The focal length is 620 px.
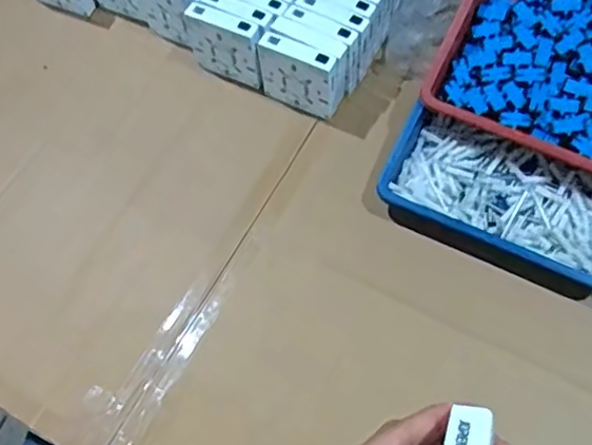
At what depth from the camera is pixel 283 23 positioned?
2.150 ft

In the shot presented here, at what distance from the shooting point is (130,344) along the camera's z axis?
60.1 centimetres

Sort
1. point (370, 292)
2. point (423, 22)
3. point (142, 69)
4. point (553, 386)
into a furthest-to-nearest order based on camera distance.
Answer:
1. point (142, 69)
2. point (423, 22)
3. point (370, 292)
4. point (553, 386)

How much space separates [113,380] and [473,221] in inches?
14.91

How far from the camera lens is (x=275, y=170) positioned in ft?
2.22

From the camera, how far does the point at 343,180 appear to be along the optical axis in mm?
667

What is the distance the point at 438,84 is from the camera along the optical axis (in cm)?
62.9

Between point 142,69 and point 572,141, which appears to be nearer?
point 572,141

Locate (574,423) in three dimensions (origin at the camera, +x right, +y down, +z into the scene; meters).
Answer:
(0.245, 0.176, 0.544)

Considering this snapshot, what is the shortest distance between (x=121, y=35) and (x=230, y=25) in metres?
0.20

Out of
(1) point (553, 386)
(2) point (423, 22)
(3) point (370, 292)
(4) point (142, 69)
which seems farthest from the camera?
(4) point (142, 69)

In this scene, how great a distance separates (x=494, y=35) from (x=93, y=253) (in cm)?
47.0

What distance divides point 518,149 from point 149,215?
0.39m

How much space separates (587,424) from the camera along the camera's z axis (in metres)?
0.54

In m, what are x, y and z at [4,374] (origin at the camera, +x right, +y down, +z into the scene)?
(-0.284, 0.148, 0.604)

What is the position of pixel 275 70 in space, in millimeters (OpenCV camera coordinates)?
(-22, -165, 673)

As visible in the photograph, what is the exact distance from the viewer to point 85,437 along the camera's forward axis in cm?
56.3

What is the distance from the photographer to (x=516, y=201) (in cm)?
61.4

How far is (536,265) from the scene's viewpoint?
0.59 m

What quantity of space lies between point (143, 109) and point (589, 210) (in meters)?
0.50

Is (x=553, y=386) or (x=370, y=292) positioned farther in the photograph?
(x=370, y=292)

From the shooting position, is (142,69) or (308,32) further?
(142,69)

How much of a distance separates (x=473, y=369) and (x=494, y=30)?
336 mm
